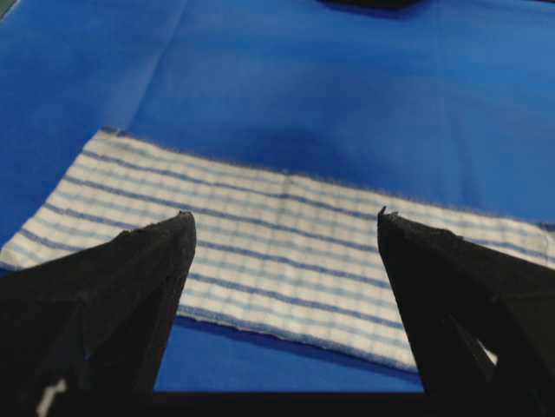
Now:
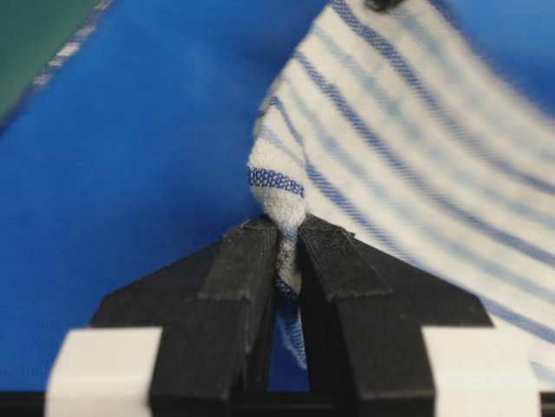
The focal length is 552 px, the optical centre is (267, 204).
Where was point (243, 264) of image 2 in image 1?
on the gripper
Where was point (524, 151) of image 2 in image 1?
[144, 167]
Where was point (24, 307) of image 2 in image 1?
out of view
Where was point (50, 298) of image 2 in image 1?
out of view
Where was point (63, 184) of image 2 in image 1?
out of view
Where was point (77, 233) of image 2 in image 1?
out of view
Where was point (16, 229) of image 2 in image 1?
out of view
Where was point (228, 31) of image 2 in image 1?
out of view
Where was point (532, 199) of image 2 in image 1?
[148, 187]
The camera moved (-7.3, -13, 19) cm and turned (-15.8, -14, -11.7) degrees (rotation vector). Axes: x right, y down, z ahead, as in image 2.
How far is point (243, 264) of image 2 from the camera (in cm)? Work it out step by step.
Same point in image 1: it moves with the camera, so can't triangulate
Depth ~ 10.0 cm
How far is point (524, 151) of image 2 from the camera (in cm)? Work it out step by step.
Same point in image 1: (144, 167)
Lens distortion: small
With the camera's turn undone = (144, 167) rotated by (15.8, 14, 11.7) degrees = (304, -2)
Disparity in x = 304 - 524 = -220 px
Pixels from centre = 304 - 267 = 37 px
Depth = (focal length * move right - pixels from centre * move ahead) / disparity = (552 * (-7.3) - 37 * 19) / (-220) = (-4029.6 - 703) / (-220) = -4732.6 / (-220) = 21.5 cm
